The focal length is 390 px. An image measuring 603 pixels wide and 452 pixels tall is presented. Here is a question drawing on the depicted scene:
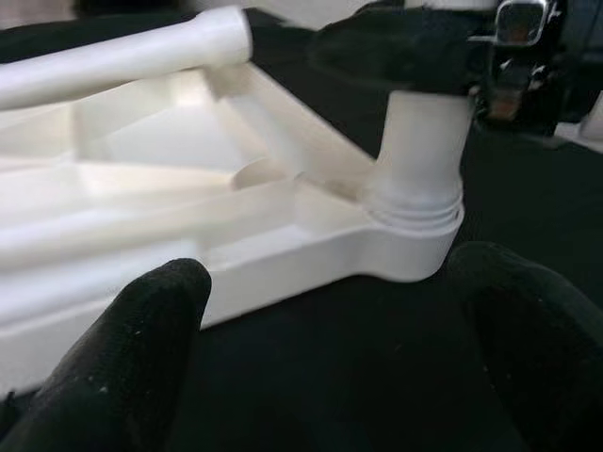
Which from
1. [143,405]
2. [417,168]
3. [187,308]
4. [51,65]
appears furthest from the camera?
[51,65]

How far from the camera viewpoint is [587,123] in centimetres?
13.0

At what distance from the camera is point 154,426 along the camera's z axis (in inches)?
2.52

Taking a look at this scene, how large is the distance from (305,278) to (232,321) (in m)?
0.044

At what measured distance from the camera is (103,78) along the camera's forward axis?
0.343 m

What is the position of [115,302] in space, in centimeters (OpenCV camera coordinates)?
(-3.6, 1.4, 7.3)

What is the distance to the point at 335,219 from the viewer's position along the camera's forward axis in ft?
0.685

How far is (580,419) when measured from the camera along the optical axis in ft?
0.199

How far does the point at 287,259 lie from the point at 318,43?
0.315ft

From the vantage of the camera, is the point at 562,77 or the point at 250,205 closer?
the point at 562,77

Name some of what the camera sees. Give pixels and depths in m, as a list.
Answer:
- corner socket (415, 212): 0.187 m

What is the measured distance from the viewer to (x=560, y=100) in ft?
0.418

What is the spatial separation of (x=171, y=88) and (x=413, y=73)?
29.3cm

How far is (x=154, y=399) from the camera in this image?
0.211 ft

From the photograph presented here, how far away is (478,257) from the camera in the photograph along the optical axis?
9.1 cm

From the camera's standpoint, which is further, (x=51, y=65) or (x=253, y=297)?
(x=51, y=65)

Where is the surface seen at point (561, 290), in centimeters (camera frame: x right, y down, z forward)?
(4.7, 1.2, 6.9)

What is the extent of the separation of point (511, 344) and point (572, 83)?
96 millimetres
